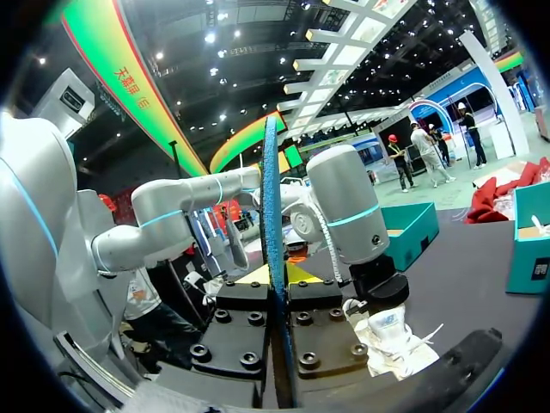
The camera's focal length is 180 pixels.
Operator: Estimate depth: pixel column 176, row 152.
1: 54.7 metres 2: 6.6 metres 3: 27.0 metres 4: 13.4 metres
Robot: 2
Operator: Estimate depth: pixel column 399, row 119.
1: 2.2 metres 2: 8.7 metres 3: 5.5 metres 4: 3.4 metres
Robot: 3
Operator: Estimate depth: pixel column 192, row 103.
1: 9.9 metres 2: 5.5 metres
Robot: 2
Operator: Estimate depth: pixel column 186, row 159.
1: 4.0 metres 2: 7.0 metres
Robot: 2
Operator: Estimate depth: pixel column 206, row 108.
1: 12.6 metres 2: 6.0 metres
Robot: 2
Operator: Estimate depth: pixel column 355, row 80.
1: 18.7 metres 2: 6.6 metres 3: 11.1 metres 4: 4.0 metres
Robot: 2
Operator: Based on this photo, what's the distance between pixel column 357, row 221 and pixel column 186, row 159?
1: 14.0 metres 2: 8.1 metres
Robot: 2
